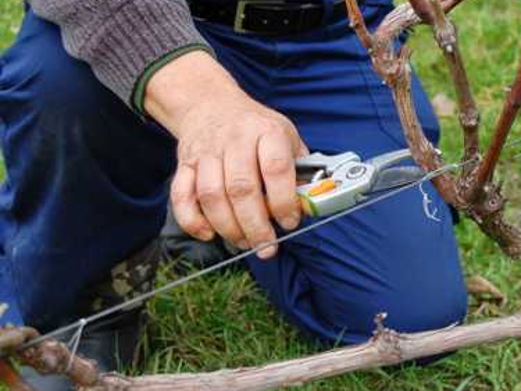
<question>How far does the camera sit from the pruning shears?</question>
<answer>Approx. 1.24 metres.</answer>
